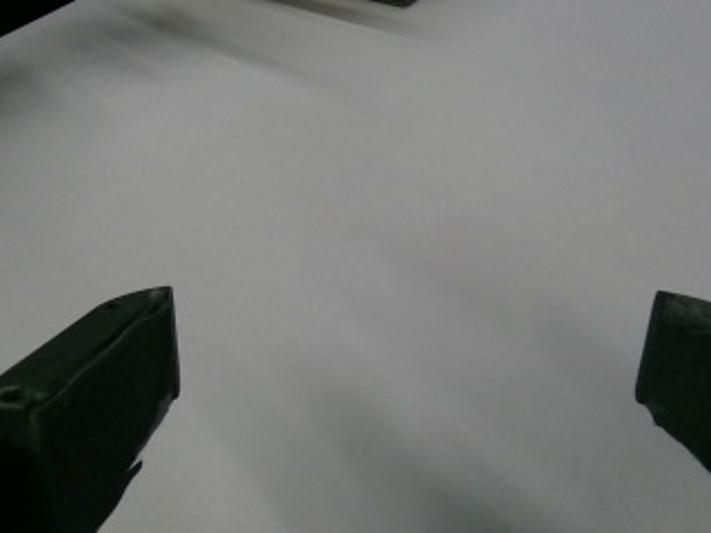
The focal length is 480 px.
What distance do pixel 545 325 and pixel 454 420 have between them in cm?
4.5

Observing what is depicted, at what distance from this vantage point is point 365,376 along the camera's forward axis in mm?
166

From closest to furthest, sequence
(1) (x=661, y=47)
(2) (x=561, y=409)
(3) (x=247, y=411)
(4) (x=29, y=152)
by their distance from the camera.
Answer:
1. (2) (x=561, y=409)
2. (3) (x=247, y=411)
3. (1) (x=661, y=47)
4. (4) (x=29, y=152)

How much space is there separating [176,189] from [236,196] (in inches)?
1.52

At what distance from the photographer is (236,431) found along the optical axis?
0.541ft

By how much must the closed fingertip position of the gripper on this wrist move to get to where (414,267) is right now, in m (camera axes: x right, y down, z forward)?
(0.014, -0.006, 0.076)

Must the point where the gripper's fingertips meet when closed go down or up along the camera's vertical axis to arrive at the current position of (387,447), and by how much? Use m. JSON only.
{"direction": "down", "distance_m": 0.050}

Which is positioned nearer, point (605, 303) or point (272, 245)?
point (605, 303)

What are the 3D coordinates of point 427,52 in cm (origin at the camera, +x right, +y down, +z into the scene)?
(4.1, -12.3, 27.5)

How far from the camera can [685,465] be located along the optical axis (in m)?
0.128

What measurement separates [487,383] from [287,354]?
0.235 feet

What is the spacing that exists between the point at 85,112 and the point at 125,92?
30 millimetres

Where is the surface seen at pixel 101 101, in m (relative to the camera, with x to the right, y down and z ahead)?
(-0.178, -0.116, 0.336)

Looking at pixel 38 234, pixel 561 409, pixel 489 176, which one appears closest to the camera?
pixel 561 409

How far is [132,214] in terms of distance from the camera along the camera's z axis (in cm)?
25.0

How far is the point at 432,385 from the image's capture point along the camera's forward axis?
0.520 feet

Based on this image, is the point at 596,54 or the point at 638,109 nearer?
the point at 638,109

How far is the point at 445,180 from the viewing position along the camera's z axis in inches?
8.34

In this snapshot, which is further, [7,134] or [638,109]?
[7,134]

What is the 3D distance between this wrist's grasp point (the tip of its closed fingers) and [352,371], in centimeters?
6.4

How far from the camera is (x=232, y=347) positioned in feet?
0.610

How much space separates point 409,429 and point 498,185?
0.109 meters

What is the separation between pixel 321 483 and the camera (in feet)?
0.487

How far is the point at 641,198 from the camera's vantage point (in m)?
0.182

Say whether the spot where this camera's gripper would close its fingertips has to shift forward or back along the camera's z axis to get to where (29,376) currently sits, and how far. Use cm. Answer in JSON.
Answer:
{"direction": "back", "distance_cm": 5.0}

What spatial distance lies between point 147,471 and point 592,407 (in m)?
0.145

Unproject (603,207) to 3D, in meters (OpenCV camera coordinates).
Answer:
(0.095, -0.022, 0.184)
